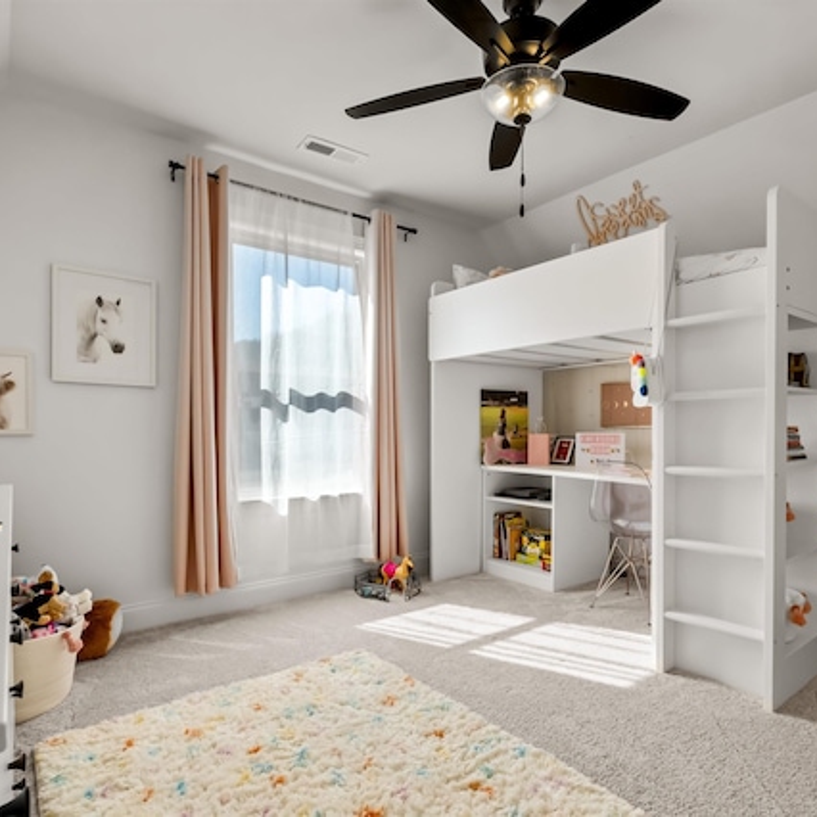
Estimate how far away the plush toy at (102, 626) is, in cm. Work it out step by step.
Endpoints: (108, 598), (94, 659)
Actual size ≈ 29.7 cm
Size in the image = √((108 - 94)² + (659 - 598)²) = 63 px
Focal length ≈ 560 px
Depth = focal length · actual size / size in the image = 560 · 29.7 / 63 = 264.0 cm
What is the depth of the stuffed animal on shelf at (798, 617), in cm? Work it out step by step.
Endpoints: (790, 587), (790, 641)
Actual size ≈ 22.8 cm
Size in the image = 641 - 587 = 54 px
Depth = focal length · actual size / size in the image = 560 · 22.8 / 54 = 236.4 cm
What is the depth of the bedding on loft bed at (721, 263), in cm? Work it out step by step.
Endpoints: (676, 271), (765, 257)
Actual size ≈ 39.1 cm
Size in the image = √((765 - 676)² + (271 - 257)²) = 90 px
Depth = focal length · actual size / size in the image = 560 · 39.1 / 90 = 243.3 cm
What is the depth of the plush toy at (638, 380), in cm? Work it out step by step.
Endpoints: (639, 353), (640, 407)
Actual size ≈ 23.8 cm
Size in the image = √((640 - 639)² + (407 - 353)²) = 54 px
Depth = focal length · actual size / size in the image = 560 · 23.8 / 54 = 246.8 cm
